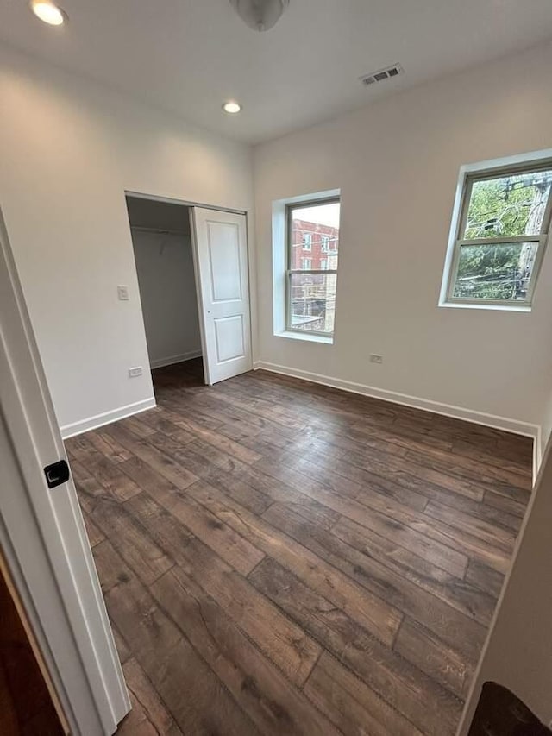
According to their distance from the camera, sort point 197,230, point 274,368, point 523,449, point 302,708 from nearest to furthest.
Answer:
point 302,708 < point 523,449 < point 197,230 < point 274,368

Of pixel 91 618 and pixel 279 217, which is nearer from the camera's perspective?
pixel 91 618

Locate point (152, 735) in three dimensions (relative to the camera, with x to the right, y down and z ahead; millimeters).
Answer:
(-388, 1151, 941)

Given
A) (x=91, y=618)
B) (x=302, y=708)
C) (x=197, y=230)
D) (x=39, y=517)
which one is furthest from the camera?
(x=197, y=230)

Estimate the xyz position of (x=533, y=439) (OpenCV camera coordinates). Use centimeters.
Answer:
(214, 60, 250)

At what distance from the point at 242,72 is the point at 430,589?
11.3ft

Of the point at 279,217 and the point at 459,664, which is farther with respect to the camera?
the point at 279,217

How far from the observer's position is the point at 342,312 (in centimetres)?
337

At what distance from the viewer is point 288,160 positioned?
335 centimetres

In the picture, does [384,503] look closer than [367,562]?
No

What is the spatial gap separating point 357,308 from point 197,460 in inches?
87.6

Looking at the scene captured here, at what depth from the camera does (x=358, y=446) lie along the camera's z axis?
246 cm

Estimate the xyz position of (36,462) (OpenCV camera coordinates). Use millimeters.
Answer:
(-507, 201, 636)

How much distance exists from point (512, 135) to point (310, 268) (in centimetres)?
207

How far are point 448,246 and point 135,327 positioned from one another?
2998 mm

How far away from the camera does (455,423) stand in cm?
280

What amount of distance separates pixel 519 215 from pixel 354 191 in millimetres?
1421

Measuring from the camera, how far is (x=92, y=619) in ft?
2.62

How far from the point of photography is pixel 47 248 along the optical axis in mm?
2326

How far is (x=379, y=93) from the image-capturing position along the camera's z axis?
256 cm

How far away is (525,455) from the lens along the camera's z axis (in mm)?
2318

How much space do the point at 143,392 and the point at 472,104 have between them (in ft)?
12.4

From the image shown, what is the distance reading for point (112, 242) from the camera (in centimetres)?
266
